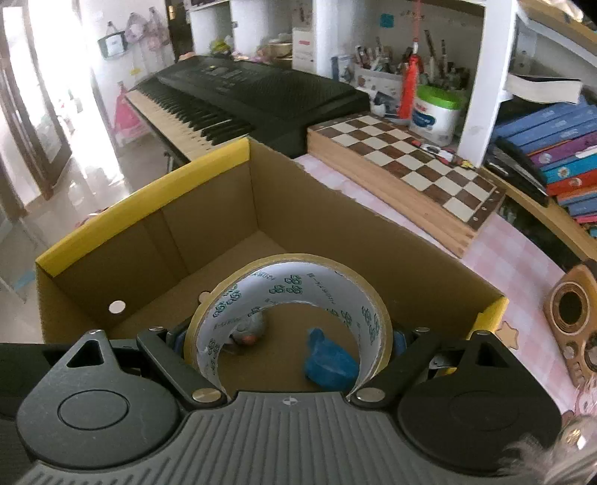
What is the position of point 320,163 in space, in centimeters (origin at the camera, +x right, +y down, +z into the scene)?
(4.8, -12.4, 40.0)

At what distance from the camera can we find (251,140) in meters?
0.23

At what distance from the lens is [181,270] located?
26.2 cm

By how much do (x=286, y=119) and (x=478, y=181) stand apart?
12.36 inches

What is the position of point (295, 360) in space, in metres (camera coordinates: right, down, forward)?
(0.006, 0.092, 0.215)

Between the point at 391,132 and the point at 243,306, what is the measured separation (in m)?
0.38

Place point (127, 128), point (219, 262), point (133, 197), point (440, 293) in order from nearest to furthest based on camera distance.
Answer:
point (440, 293)
point (133, 197)
point (219, 262)
point (127, 128)

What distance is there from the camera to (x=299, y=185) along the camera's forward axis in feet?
0.69

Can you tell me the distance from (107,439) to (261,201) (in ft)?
0.81

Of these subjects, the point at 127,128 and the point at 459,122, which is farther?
the point at 127,128

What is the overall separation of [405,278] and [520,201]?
1.024ft

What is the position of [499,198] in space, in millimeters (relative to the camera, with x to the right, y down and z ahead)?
(273, -63, 280)

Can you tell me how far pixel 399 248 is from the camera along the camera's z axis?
0.16m

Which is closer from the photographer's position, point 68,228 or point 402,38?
point 402,38

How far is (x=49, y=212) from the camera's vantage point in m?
1.68

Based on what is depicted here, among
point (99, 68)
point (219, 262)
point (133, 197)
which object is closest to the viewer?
point (133, 197)

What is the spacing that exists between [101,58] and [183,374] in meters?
2.41

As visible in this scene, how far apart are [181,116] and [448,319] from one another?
0.62m

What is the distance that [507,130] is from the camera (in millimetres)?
310

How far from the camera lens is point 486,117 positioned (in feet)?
0.91

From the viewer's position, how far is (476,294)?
0.13 m

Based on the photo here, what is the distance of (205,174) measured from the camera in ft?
0.72
